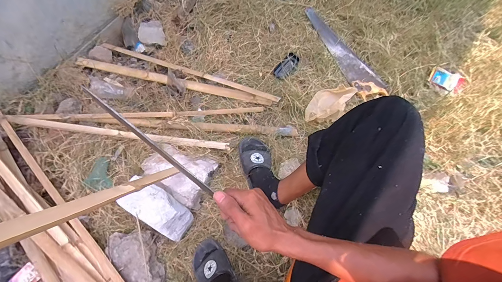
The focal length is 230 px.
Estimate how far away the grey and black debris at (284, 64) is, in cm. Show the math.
Edge pixels: (297, 56), (276, 78)
Real size ≈ 11.1 cm
Apparent size = √((297 - 276)² + (78 - 56)²) = 30 px
Depth = focal length × real size / apparent size = 230 × 11.1 / 30 = 85.1 cm
